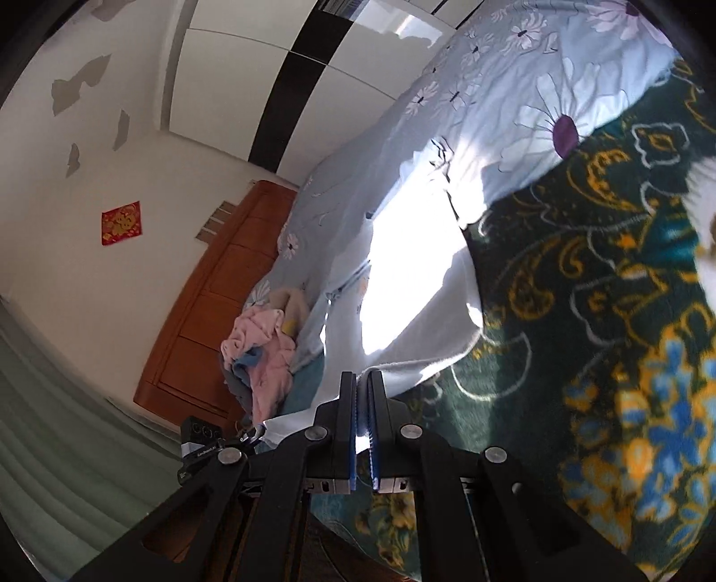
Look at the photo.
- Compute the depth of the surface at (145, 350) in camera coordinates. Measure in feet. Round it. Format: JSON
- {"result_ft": 4}
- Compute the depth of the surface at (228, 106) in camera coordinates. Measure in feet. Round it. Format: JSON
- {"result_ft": 5}
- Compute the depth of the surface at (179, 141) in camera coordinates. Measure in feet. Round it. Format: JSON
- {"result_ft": 6}
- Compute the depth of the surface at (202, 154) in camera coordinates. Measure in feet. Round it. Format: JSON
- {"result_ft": 6}
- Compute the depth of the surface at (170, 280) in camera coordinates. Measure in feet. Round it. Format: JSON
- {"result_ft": 5}
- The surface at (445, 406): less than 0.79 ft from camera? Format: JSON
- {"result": true}
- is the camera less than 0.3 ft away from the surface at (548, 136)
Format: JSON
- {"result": false}
